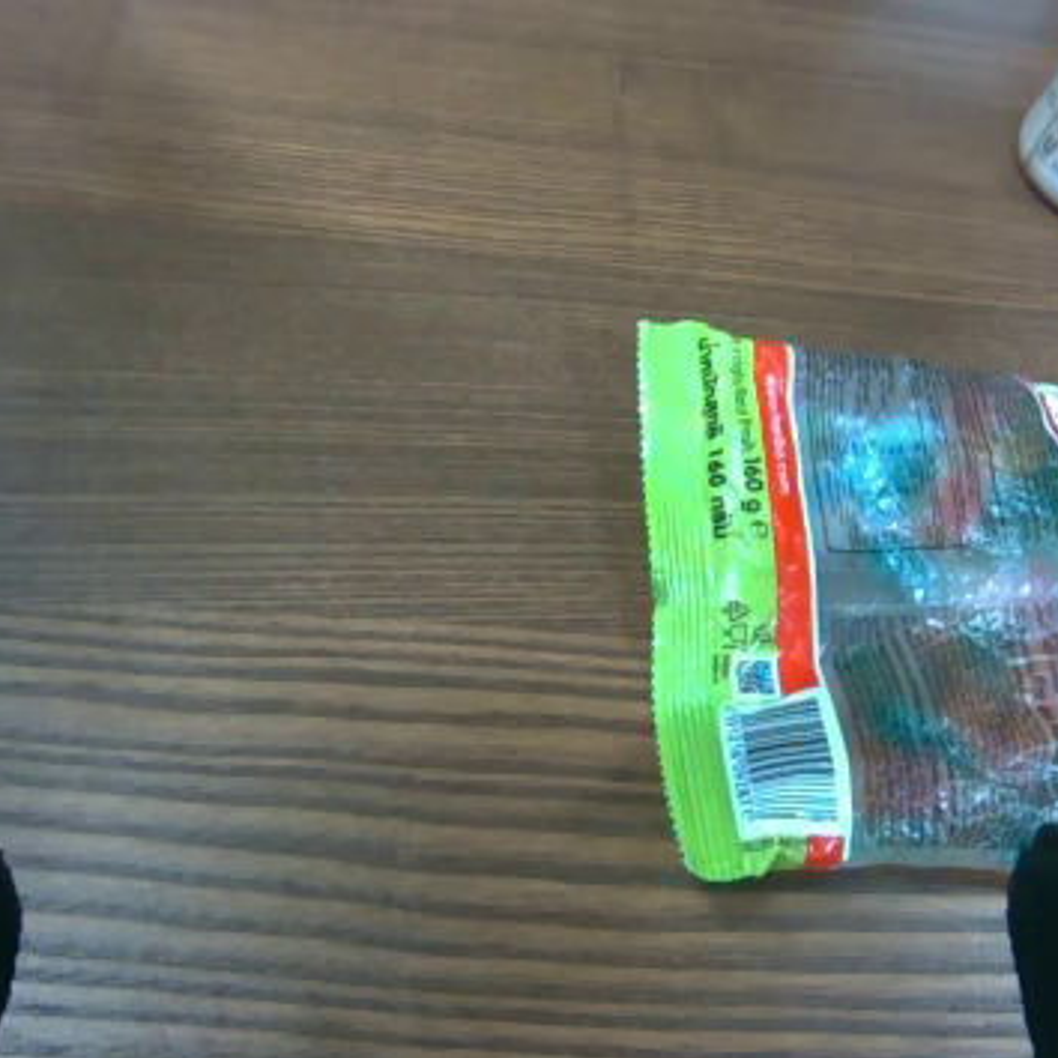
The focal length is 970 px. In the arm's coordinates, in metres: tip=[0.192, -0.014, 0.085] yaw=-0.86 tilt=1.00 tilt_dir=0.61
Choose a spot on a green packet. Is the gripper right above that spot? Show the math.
Green packet: pixel (1017, 614)
Where the gripper would land: (431, 990)
Gap right in the image ≈ 0.122 m
Gap up in the image ≈ 0.074 m
Image right, in the arm's axes = (cos(yaw), sin(yaw)) = (cos(-0.86), sin(-0.86)) = (0.652, -0.758)
Image up, in the arm's axes = (-sin(yaw), cos(yaw)) = (0.758, 0.652)
Move = gap right × image right + gap up × image up = 0.122 × (0.652, -0.758) + 0.074 × (0.758, 0.652) = (0.136, -0.044) m
Goal = tip + move = (0.192, -0.014) + (0.136, -0.044) = (0.328, -0.058) m
Length of the move = √(0.136² + (-0.044)²) = 0.143 m
Lined up (within 0.02 m)? 0.143 ≥ 0.02, so no
